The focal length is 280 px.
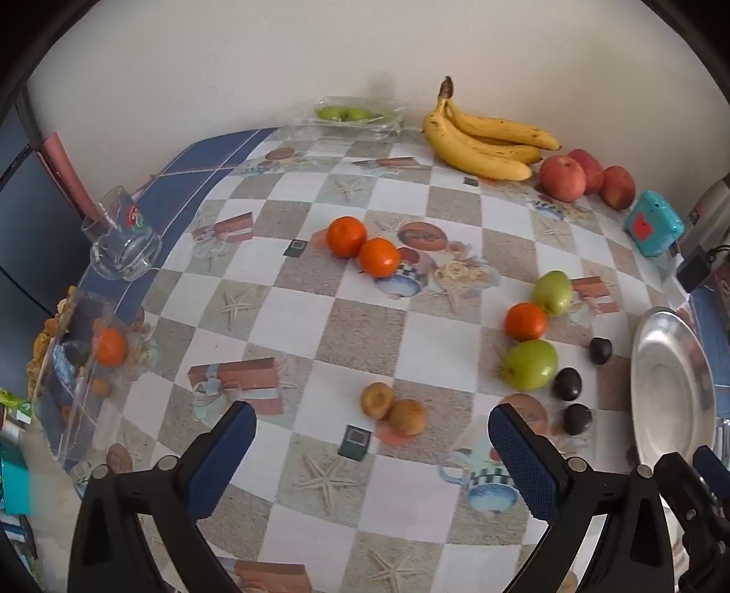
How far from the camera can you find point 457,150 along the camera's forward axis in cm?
31.2

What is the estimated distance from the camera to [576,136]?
1.012 ft

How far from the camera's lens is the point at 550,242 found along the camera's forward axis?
0.270 meters

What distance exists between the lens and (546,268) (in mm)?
254

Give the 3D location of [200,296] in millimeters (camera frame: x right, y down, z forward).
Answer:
(-181, -27, 258)

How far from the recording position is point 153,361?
0.738 ft

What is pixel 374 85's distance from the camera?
1.164 ft

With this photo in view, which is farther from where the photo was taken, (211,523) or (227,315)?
(227,315)

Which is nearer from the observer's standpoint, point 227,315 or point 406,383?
point 406,383

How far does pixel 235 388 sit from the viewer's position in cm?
21.2

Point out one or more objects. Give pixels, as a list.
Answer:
- clear glass mug (121, 237)
- plain cream wall (228, 68)

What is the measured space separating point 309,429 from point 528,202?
36.2cm

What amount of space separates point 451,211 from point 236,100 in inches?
20.17

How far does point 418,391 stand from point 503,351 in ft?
0.266

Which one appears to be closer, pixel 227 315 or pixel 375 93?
pixel 227 315

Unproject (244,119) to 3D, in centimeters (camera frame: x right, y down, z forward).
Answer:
(-26.8, -43.0, 43.8)

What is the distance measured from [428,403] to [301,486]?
11.4cm

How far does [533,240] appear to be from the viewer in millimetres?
271
